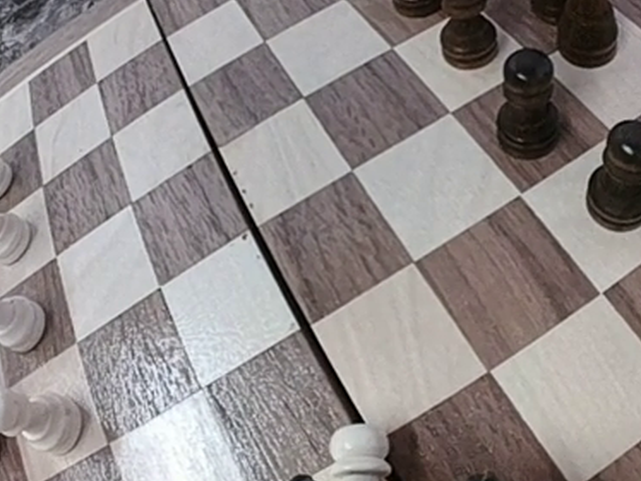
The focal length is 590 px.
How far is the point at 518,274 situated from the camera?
12.4 cm

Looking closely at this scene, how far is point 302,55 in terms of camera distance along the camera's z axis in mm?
172

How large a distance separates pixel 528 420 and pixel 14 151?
190mm

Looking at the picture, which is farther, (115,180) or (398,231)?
(115,180)

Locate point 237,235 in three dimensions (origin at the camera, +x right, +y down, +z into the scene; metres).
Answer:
(-0.021, -0.001, 0.150)

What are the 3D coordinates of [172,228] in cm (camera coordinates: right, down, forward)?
(-4.0, -0.3, 15.7)

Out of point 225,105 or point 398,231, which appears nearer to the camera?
point 398,231

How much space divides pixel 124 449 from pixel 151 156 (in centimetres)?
8.5

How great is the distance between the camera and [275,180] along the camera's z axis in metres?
0.154

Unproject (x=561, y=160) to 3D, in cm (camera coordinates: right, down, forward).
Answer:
(5.8, -1.9, 13.2)

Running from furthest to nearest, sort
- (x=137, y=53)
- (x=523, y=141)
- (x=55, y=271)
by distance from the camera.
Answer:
(x=137, y=53) → (x=55, y=271) → (x=523, y=141)

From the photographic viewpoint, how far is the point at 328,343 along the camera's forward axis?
0.426 feet

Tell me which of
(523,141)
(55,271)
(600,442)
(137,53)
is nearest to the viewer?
(600,442)

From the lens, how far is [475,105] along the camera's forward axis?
0.480 ft

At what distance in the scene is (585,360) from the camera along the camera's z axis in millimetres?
111

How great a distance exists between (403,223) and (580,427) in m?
0.061

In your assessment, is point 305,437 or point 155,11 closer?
point 305,437

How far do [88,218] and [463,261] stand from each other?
0.111 metres

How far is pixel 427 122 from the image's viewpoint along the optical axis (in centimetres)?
14.8

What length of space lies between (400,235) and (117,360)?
79 millimetres

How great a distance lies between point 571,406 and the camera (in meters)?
0.108

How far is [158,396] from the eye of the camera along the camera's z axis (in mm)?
137
